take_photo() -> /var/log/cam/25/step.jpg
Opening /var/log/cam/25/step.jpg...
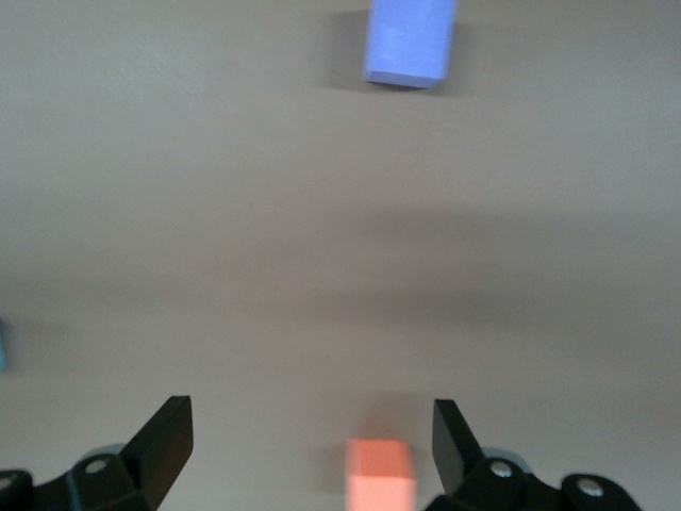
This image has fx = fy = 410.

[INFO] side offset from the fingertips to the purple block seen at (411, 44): 0.07 m to the right
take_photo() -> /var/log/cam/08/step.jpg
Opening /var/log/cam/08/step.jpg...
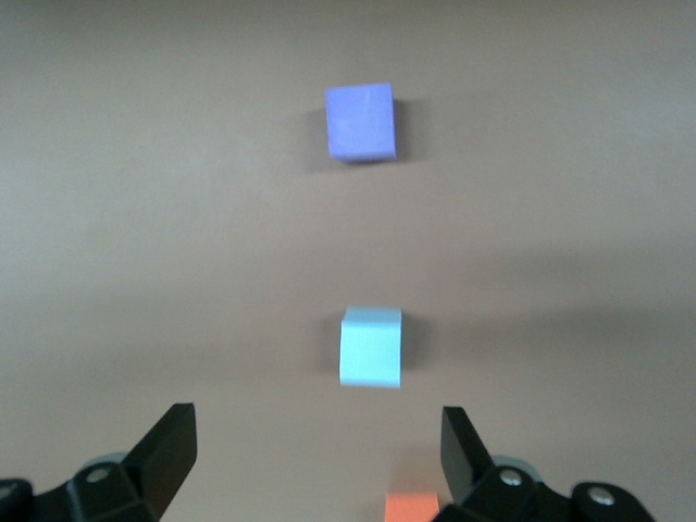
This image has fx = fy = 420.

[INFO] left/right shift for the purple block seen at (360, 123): 0.02 m to the right
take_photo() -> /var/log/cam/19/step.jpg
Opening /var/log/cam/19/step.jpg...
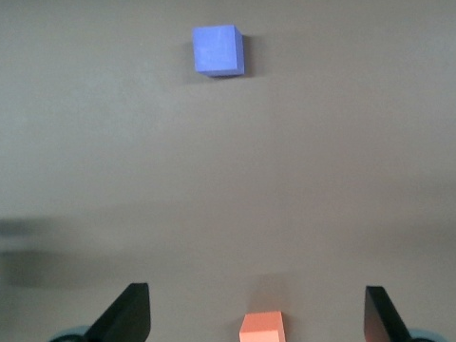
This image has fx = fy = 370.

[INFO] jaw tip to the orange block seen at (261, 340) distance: 0.45 m
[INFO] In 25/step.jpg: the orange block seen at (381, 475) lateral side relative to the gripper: right
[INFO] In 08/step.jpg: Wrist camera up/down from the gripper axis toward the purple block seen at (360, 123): up
